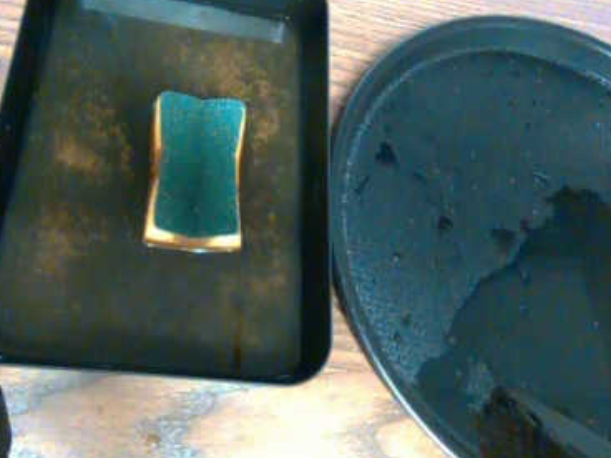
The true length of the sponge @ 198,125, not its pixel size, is 9 centimetres.
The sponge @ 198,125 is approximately 5 centimetres in width.
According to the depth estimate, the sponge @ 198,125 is 32 centimetres from the camera.
